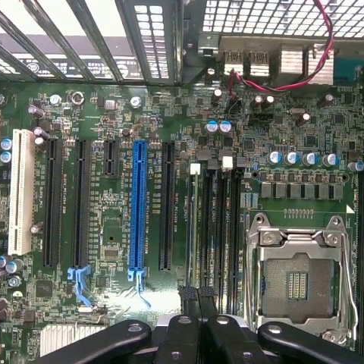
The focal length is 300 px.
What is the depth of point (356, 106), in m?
0.220
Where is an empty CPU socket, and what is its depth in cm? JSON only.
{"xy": [301, 281], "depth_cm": 21.4}
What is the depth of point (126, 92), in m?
0.218
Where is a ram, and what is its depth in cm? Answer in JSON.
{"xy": [193, 227], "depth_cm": 21.5}
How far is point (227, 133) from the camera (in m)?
0.218
